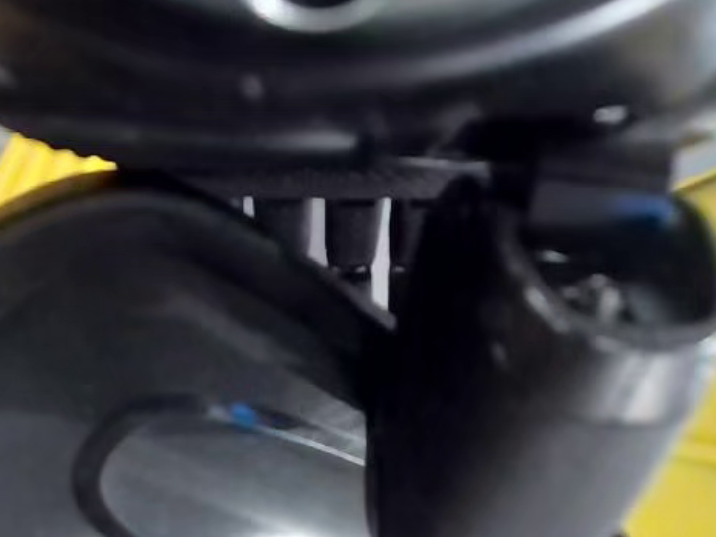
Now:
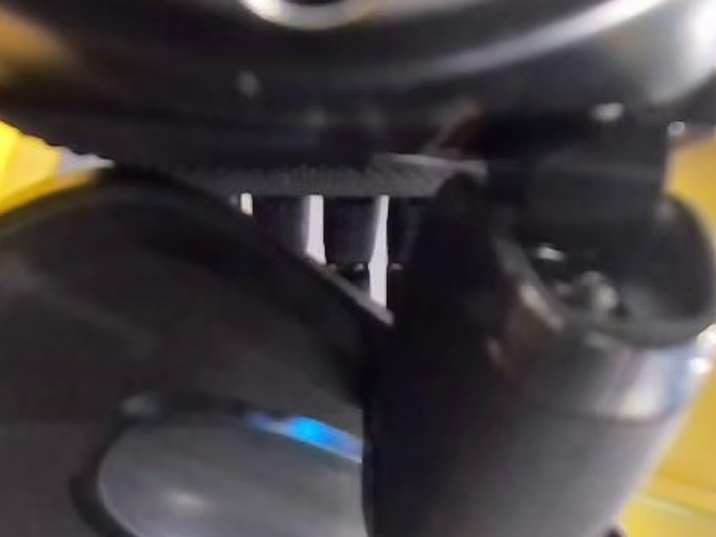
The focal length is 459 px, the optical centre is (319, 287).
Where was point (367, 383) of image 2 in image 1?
on the gripper
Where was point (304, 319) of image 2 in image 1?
moved
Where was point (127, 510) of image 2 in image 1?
moved
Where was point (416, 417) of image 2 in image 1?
on the gripper
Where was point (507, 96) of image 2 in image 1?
on the gripper
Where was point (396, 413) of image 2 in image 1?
on the gripper
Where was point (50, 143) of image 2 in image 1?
on the gripper
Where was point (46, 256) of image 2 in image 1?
on the gripper
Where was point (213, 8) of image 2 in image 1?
on the gripper
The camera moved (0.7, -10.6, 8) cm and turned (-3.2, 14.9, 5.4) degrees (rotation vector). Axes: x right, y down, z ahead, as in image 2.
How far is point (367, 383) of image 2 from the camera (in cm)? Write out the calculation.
Match in image 1: it moves with the camera, so can't triangulate
Estimated depth: about 8.2 cm
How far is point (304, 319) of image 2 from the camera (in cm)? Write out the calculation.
Match in image 1: it moved, so can't triangulate
Estimated depth: about 7.9 cm
